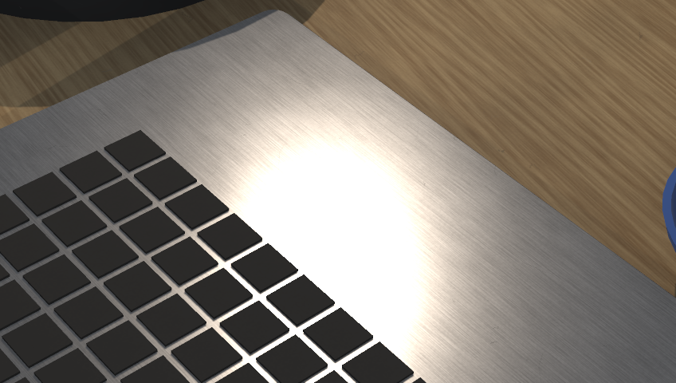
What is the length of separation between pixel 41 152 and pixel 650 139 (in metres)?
0.23

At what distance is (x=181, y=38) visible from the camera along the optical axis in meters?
0.59

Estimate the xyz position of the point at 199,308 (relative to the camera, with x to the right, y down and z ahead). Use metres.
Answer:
(-0.045, 0.038, 0.458)

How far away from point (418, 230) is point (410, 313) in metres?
0.04

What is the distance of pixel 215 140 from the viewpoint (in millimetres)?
521

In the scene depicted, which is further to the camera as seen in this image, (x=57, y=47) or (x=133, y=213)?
(x=57, y=47)

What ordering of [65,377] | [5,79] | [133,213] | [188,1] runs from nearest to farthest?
[65,377] → [133,213] → [5,79] → [188,1]

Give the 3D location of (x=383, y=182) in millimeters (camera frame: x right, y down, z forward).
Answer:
(16, -3, 508)

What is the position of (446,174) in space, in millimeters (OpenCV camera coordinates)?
(39, -6, 512)

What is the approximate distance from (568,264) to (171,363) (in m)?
0.14

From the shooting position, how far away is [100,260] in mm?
471

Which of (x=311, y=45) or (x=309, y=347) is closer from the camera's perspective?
(x=309, y=347)

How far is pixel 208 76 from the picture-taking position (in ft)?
1.80

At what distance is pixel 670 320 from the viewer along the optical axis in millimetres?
463

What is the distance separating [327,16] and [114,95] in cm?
11.0

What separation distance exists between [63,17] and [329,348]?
0.22m

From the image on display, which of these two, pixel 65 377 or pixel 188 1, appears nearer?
pixel 65 377

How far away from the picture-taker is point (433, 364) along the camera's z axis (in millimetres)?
445

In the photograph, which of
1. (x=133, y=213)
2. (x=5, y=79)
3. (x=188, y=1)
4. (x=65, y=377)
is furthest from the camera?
(x=188, y=1)

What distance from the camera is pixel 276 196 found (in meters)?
0.50

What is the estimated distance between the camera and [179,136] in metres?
0.52

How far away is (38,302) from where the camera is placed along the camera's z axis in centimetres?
45.8

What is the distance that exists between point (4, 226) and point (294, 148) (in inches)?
4.27
